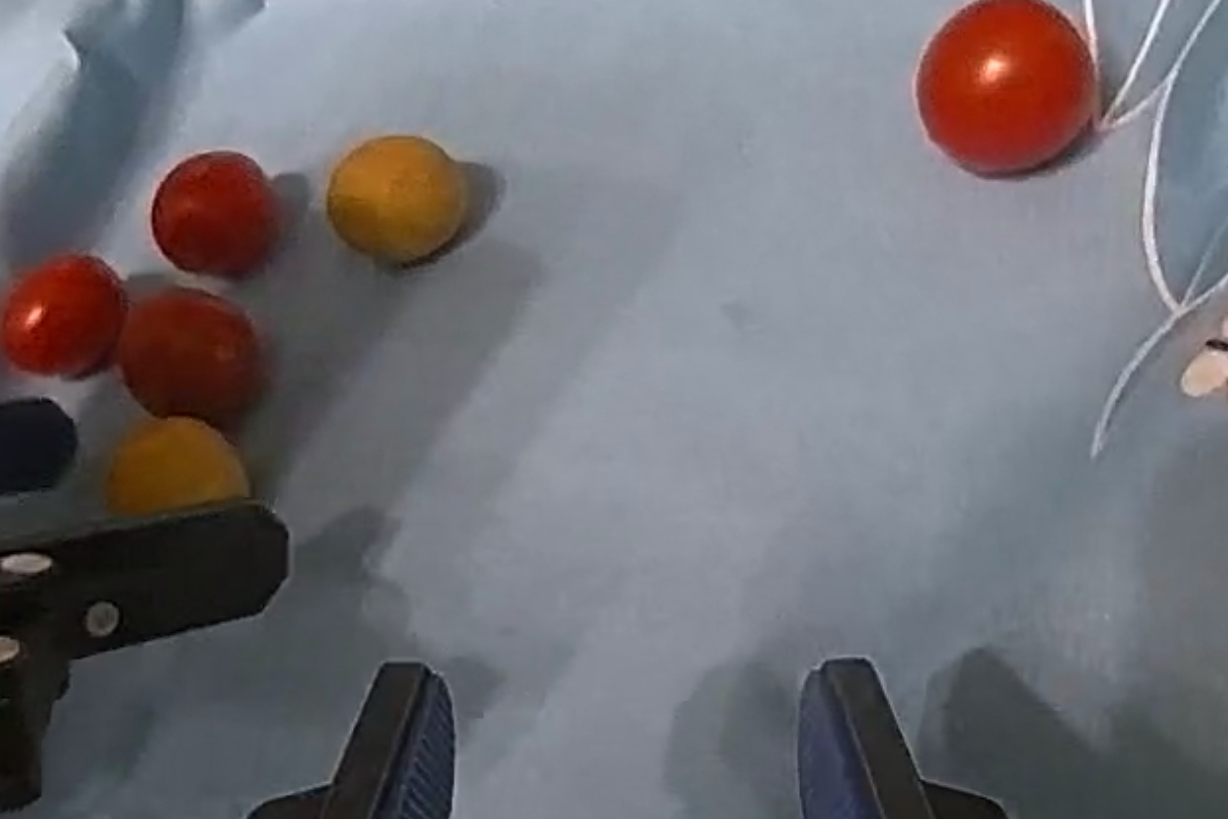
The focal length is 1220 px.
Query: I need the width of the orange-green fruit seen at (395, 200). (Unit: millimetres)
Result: 28 mm
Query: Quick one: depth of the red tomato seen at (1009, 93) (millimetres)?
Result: 191 mm
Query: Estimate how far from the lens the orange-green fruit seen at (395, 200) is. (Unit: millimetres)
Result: 227 mm
